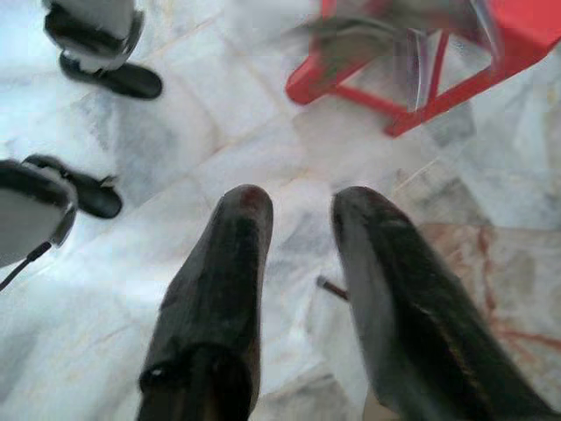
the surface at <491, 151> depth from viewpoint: 0.903 meters
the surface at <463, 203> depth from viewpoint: 0.878 meters
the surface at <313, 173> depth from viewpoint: 0.782 meters
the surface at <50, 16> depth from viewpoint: 0.320 meters
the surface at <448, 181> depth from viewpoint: 0.876 meters
